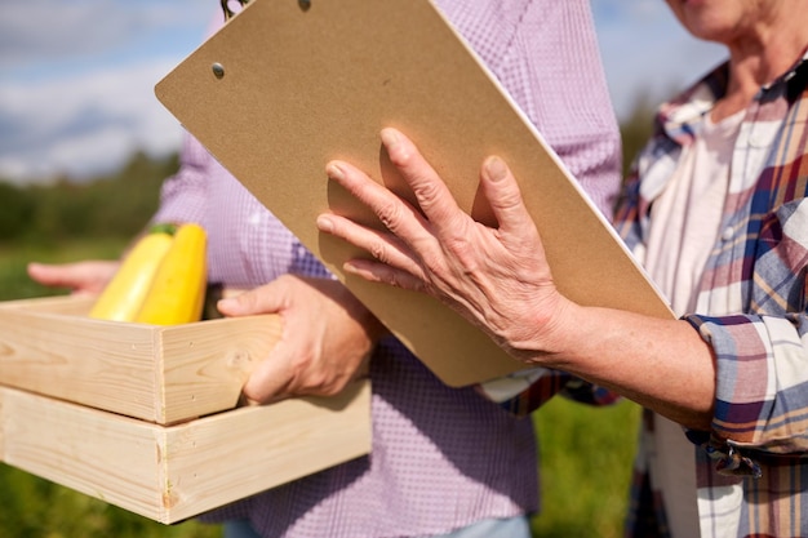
How much is the width of the yellow squash at (178, 280)? [centimetres]
It measures about 5.1 centimeters.
Looking at this photo, what's the depth of the yellow squash at (178, 280)? [centimetres]
Maybe 119.2 centimeters.
